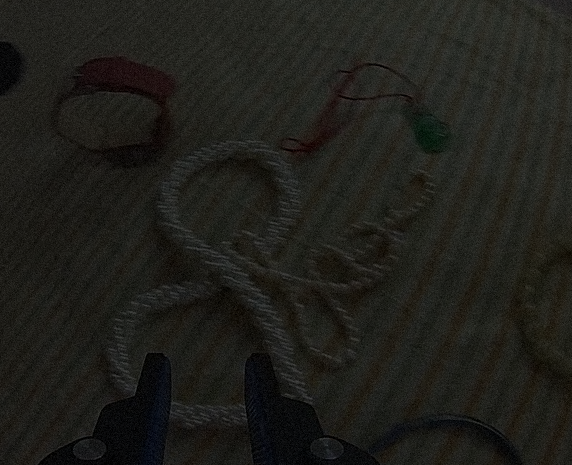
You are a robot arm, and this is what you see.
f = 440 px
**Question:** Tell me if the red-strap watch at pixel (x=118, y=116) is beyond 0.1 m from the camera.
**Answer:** yes

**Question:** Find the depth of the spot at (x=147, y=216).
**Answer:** 0.190 m

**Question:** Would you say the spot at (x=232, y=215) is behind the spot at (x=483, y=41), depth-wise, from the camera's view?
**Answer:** no

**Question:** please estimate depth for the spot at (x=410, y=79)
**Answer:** 0.210 m

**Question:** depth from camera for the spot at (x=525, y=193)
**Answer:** 0.170 m

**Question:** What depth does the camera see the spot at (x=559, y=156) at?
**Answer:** 0.177 m

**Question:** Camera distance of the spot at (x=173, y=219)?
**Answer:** 0.183 m

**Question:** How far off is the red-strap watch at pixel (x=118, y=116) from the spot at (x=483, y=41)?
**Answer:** 0.215 m

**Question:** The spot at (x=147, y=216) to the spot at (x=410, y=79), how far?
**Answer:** 0.148 m

